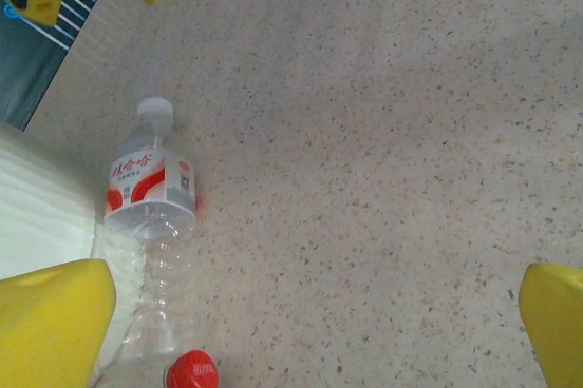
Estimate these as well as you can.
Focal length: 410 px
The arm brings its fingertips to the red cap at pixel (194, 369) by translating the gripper 7.2 centimetres to the left, 16.8 centimetres down and 8.7 centimetres forward.
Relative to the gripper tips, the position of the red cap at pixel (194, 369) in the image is lower.
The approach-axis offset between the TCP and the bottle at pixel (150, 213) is 17.3 centimetres.
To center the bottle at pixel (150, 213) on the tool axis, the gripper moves 12.1 centimetres to the left and 11.6 centimetres down.
